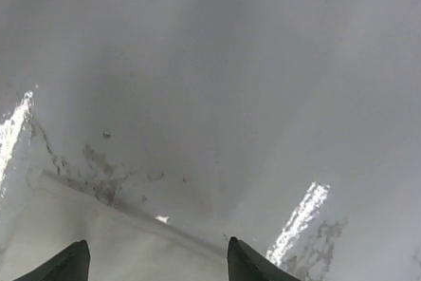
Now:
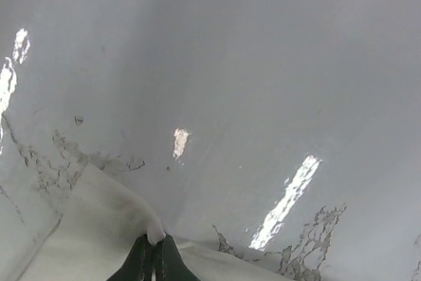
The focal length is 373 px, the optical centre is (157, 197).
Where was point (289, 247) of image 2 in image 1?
[294, 257]
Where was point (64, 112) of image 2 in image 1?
[95, 128]
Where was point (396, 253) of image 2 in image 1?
[396, 268]
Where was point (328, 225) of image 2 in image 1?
[331, 238]
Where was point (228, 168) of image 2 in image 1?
[238, 182]
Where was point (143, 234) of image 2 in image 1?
moved
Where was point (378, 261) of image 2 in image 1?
[379, 274]
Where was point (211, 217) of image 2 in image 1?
[222, 227]
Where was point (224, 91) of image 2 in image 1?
[236, 113]
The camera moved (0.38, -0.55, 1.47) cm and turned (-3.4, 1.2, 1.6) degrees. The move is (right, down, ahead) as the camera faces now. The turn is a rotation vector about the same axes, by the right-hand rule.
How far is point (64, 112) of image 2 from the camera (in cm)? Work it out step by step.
In image 1: (95, 128)
Lens distortion: small
With the camera's turn undone = (95, 128) rotated by (3.4, -1.2, -1.6) degrees = (84, 106)
Parallax in x = 84 - 64 = 20 px
Pixels from centre = 84 - 157 = -73 px
Depth = (focal length * move right - pixels from centre * move ahead) / parallax = (373 * 0.38 - (-73) * 1.47) / 20 = (141.74 - (-107.31)) / 20 = 249.05 / 20 = 12.5 cm
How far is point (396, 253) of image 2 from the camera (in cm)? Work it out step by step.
In image 1: (396, 268)
Lens distortion: small
With the camera's turn undone = (396, 268) rotated by (3.4, -1.2, -1.6) degrees = (385, 238)
Parallax in y = 238 - 253 = -15 px
Pixels from centre = 238 - 197 = 41 px
Depth = (focal length * move down - pixels from centre * move ahead) / parallax = (373 * (-0.55) - 41 * 1.47) / (-15) = (-205.15 - 60.27) / (-15) = -265.42 / (-15) = 17.7 cm
